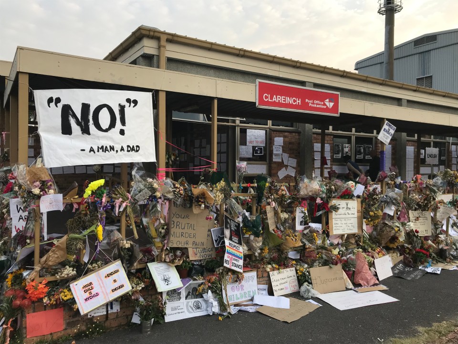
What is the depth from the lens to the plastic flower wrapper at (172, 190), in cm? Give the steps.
Edge pixels: (162, 186), (184, 193)
Real size across the line of sight ≈ 27.0 cm
Size in the image = √((184 - 162)² + (193 - 186)²) = 23 px
Focal length ≈ 330 px
Distance = focal length × real size / size in the image = 330 × 27.0 / 23 = 387.4 cm
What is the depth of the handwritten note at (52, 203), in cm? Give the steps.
Edge pixels: (39, 203), (62, 203)
Real size across the line of sight ≈ 24.5 cm
Size in the image = 62 - 39 = 23 px
Distance = focal length × real size / size in the image = 330 × 24.5 / 23 = 351.5 cm
